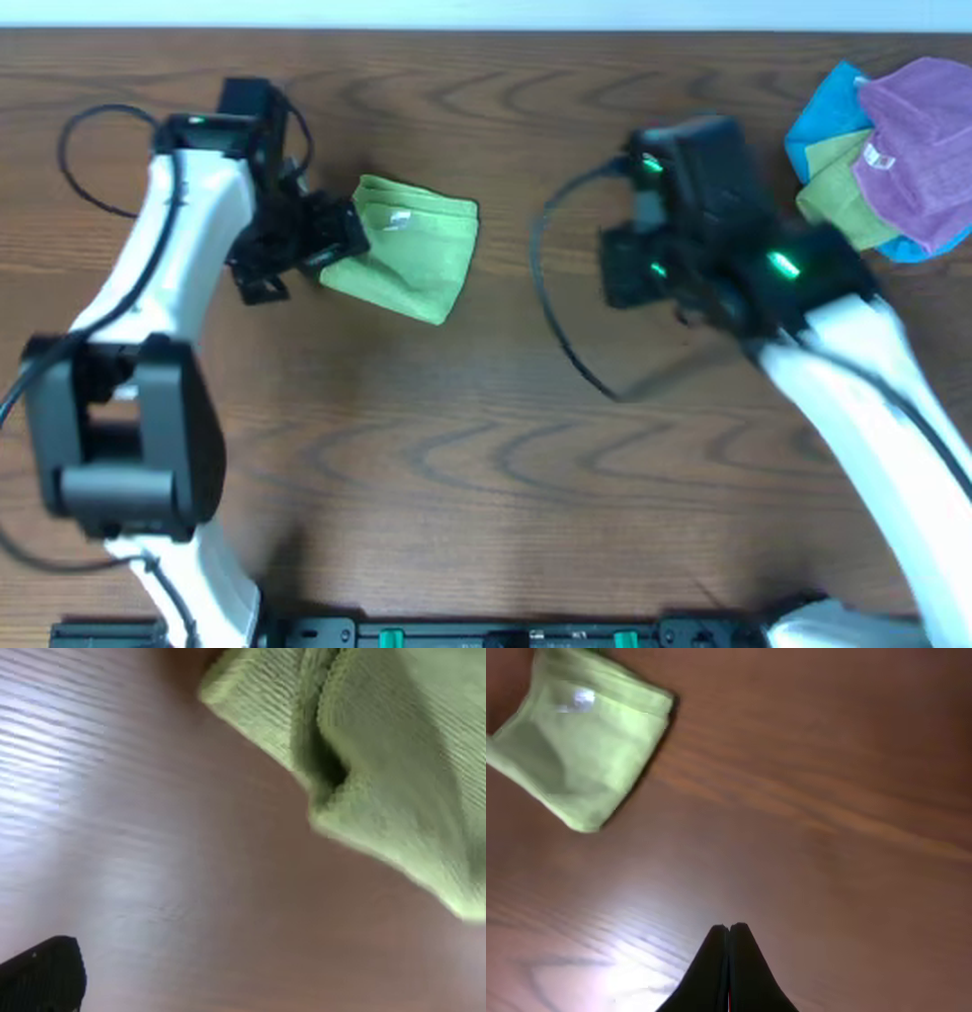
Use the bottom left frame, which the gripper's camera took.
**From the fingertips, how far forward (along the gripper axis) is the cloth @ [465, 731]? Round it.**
around 0.09 m

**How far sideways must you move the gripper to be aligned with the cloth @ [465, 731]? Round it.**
0.07 m to the right

